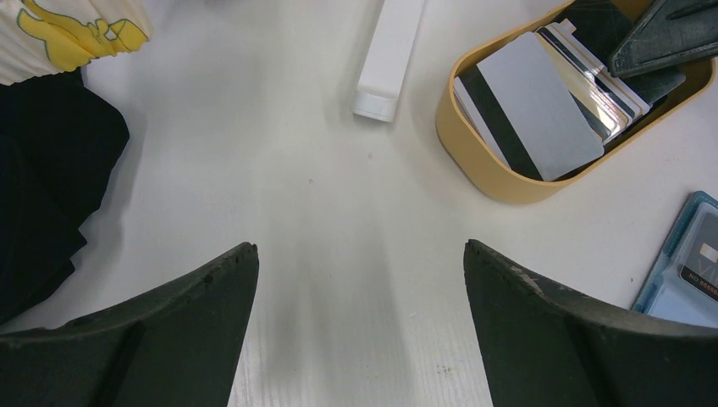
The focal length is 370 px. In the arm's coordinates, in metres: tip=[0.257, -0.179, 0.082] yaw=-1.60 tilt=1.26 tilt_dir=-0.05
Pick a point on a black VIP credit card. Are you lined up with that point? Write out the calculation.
Black VIP credit card: pixel (698, 271)
Where the gripper would land if lowered straight down: (351, 282)
Offset right in the image ≈ 0.215 m
Offset up in the image ≈ 0.005 m
Image right, in the arm's axes = (cos(yaw), sin(yaw)) = (cos(-1.60), sin(-1.60)) = (-0.029, -1.000)
Image up, in the arm's axes = (-sin(yaw), cos(yaw)) = (1.000, -0.029)
Move = offset right × image right + offset up × image up = 0.215 × (-0.029, -1.000) + 0.005 × (1.000, -0.029) = (-0.001, -0.215) m
Target = tip + move = (0.257, -0.179) + (-0.001, -0.215) = (0.256, -0.394) m
Length of the move = √((-0.001)² + (-0.215)²) = 0.215 m
Lined up (within 0.02 m)? 0.215 ≥ 0.02, so no
